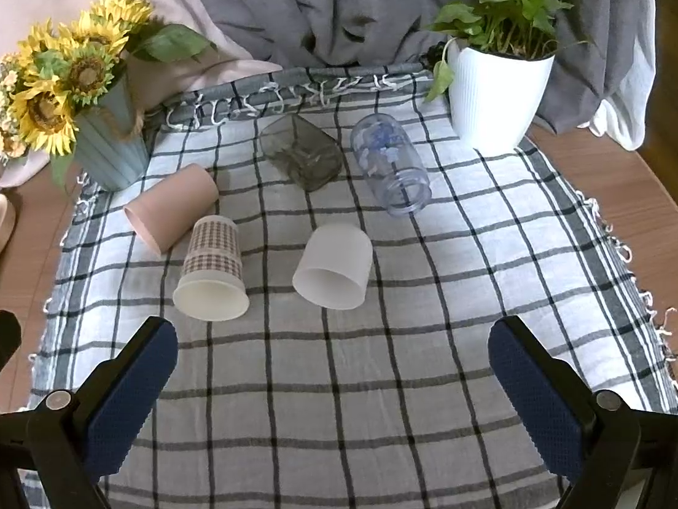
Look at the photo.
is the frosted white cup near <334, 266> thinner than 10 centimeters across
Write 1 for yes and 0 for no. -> 1
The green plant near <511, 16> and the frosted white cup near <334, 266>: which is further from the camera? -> green plant
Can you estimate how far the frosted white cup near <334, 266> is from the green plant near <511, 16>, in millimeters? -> 361
